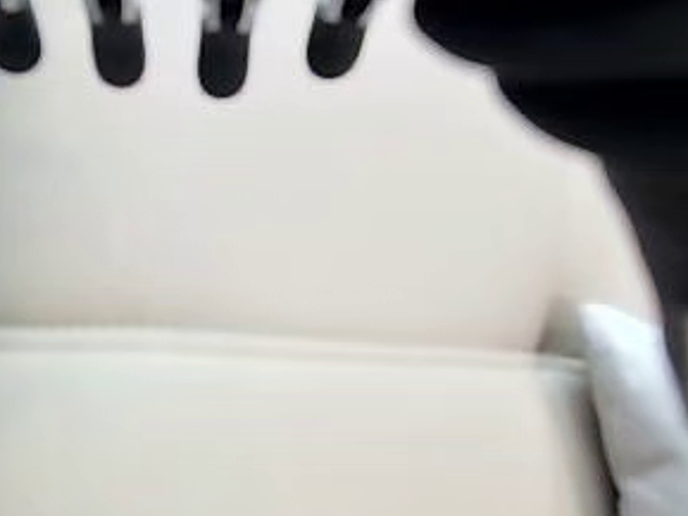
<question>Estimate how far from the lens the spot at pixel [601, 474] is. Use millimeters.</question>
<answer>435 millimeters.</answer>
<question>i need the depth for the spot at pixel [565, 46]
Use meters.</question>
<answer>Estimated at 0.089 meters.</answer>
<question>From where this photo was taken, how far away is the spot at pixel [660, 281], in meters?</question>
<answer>It's roughly 0.125 meters from the lens.</answer>
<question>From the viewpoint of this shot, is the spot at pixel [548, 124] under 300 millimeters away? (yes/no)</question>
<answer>Yes.</answer>
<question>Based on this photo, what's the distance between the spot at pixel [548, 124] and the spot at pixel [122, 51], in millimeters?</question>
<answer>Estimated: 89 millimeters.</answer>
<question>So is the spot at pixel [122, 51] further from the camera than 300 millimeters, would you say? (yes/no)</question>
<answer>No.</answer>
